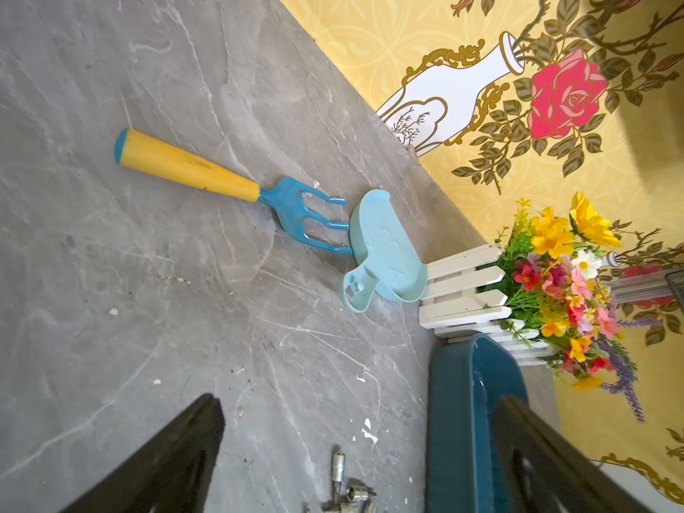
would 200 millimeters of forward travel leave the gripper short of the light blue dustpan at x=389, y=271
yes

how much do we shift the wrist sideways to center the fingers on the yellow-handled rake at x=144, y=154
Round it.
left 15 centimeters

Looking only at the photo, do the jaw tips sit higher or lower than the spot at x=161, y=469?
higher

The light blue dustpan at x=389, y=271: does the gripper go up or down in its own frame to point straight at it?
down

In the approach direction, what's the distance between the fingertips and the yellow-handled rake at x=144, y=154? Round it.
14 centimeters

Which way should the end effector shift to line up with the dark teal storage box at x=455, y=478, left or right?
right

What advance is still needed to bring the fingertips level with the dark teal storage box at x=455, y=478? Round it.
10 centimeters

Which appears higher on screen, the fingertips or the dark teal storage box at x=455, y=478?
the fingertips

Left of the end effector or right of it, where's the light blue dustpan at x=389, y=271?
right

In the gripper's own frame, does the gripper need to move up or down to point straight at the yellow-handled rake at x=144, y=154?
up

